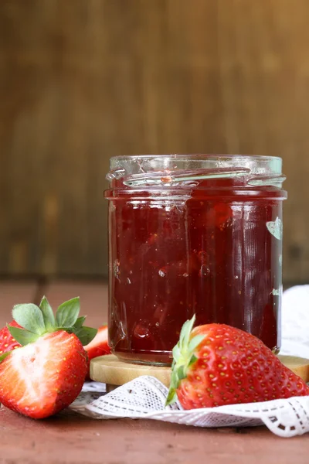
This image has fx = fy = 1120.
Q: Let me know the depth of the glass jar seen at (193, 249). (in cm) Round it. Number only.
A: 44
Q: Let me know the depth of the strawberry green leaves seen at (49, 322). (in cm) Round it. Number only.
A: 42
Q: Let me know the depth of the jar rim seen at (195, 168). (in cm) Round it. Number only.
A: 44
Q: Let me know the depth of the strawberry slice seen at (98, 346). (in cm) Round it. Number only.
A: 50
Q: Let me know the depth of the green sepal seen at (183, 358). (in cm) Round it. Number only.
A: 39
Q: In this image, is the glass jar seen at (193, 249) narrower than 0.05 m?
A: no
